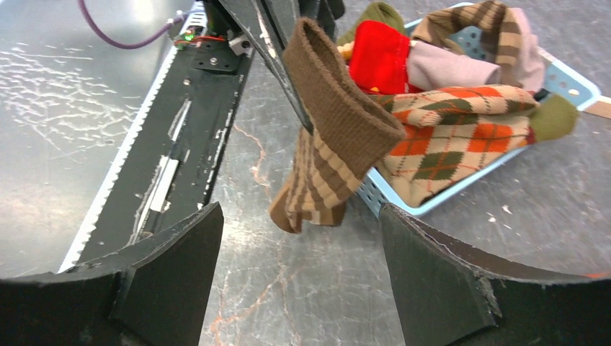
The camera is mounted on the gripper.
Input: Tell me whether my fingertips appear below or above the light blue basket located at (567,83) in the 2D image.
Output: Below.
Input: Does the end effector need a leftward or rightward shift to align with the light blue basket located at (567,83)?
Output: Right.
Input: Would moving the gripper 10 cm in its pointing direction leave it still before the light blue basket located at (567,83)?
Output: Yes.
